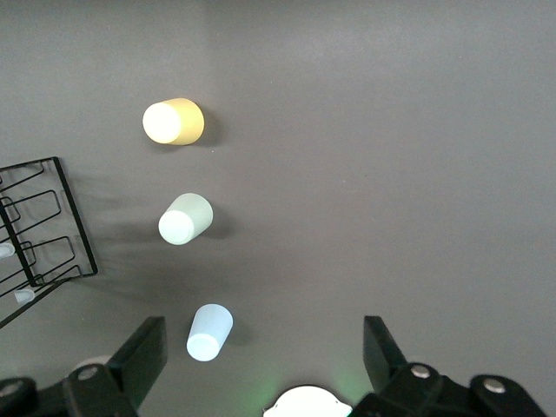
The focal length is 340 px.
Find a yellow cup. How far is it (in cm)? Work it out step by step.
Position in the image: (174, 122)
Edge pixels: (173, 99), (173, 144)
Span in pixels = 144 − 99 = 45 px
Physical span ≈ 6.9 cm
Depth = focal length × physical span ÷ span in pixels = 340 × 6.9 ÷ 45 = 52.1 cm
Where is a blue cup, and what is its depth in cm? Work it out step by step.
Position in the image: (210, 333)
Edge pixels: (196, 360), (220, 305)
Span in pixels = √((220 − 196)² + (360 − 305)²) = 60 px
Physical span ≈ 10.9 cm
Depth = focal length × physical span ÷ span in pixels = 340 × 10.9 ÷ 60 = 61.8 cm
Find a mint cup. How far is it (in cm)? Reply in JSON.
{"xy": [185, 219], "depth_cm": 51.5}
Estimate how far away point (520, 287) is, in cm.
62.4
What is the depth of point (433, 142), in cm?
55.7
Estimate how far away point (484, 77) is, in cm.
52.7
